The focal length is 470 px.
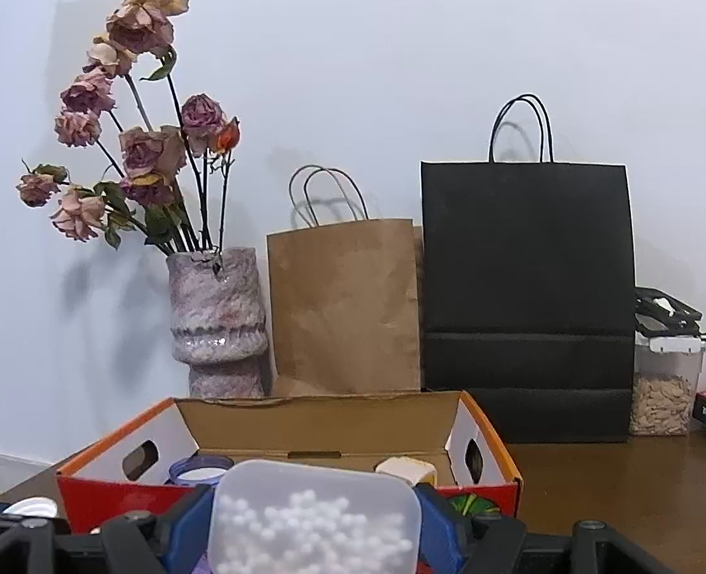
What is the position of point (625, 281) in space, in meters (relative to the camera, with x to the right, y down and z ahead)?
(0.314, -0.020, 0.483)

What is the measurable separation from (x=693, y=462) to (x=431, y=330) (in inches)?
13.58

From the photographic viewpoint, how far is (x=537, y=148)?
61.0 centimetres

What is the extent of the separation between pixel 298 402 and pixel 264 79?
49.7 cm

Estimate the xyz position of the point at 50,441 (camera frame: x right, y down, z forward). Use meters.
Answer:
(-0.644, 0.302, 0.819)

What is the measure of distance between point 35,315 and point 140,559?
958 millimetres

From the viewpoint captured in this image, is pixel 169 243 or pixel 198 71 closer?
pixel 169 243

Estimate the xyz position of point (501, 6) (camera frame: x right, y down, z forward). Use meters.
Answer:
(0.227, -0.436, 0.604)

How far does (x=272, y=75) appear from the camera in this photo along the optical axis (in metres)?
0.68

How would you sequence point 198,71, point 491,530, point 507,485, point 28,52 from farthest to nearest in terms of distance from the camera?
1. point 28,52
2. point 198,71
3. point 507,485
4. point 491,530

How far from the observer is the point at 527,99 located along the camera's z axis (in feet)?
1.98

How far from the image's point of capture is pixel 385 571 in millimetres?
103

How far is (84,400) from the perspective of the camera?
2.582ft

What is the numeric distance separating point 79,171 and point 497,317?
2.481ft

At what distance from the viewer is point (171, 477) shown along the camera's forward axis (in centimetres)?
41.9

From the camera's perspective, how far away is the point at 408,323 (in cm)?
58.6

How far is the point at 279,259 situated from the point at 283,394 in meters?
0.18

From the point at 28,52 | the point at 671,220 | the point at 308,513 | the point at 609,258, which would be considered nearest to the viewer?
the point at 308,513

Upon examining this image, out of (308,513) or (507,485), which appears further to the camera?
(507,485)

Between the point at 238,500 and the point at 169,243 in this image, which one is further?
the point at 169,243

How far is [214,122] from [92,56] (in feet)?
0.67

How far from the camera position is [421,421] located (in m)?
0.49

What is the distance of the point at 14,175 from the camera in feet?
2.66
